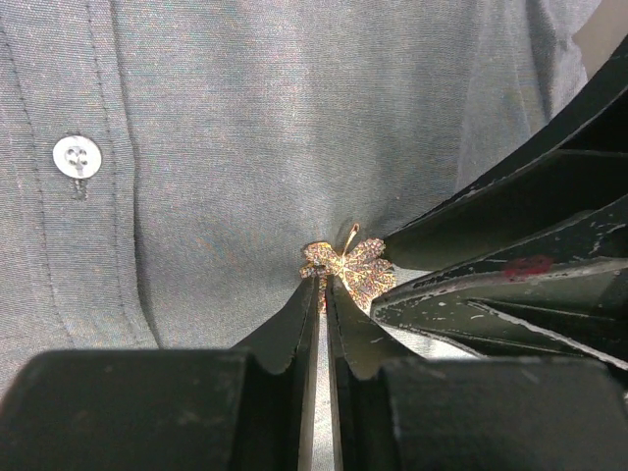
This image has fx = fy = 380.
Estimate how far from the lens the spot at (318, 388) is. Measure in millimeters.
About 170 mm from the camera.
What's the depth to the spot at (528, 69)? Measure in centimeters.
Close to 16.4 cm.
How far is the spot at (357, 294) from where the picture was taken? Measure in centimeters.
15.6 cm from the camera.
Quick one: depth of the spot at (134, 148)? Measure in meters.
Roughly 0.112 m.
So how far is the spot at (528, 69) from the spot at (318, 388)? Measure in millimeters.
~167 mm
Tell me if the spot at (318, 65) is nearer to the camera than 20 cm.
Yep.
